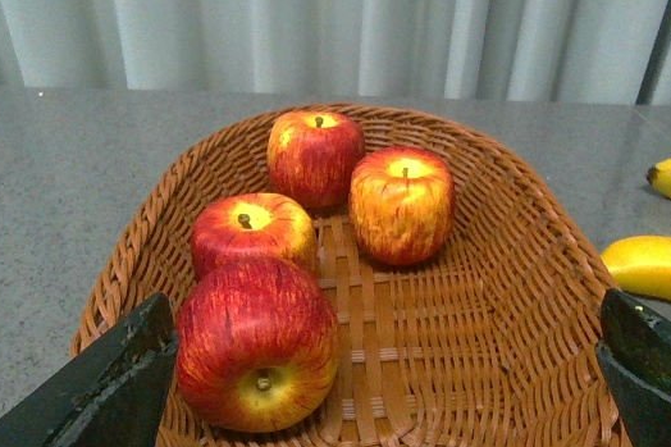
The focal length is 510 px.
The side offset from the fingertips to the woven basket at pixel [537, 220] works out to four inches to the right.
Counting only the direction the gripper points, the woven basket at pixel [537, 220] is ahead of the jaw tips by seven inches.
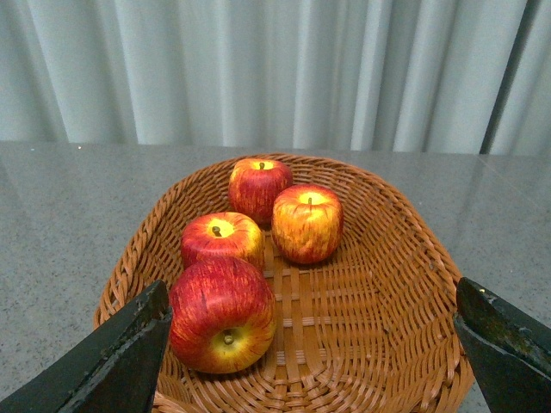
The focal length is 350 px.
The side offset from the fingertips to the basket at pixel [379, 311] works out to three inches to the right.
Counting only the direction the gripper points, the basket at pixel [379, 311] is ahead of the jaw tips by five inches.
